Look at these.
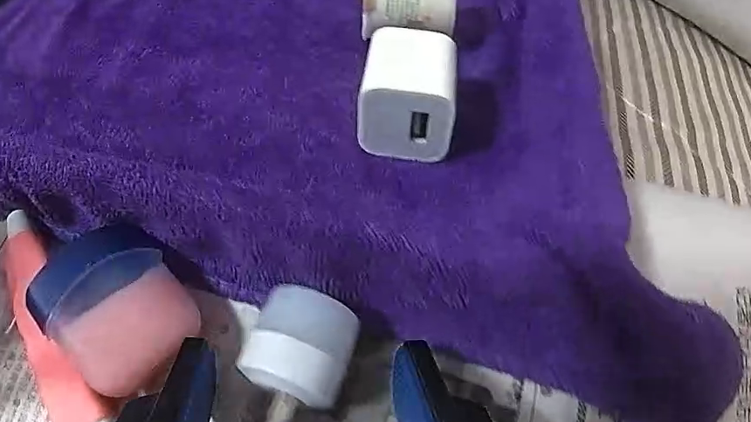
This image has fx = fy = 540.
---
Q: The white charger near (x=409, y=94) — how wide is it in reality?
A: Something like 2.6 cm.
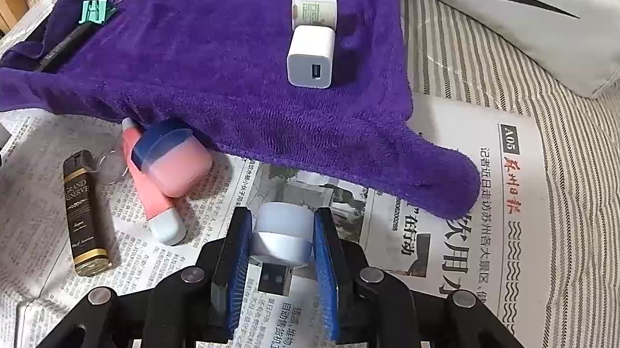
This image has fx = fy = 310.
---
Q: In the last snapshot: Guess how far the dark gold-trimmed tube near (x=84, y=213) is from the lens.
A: 14.3 cm, roughly.
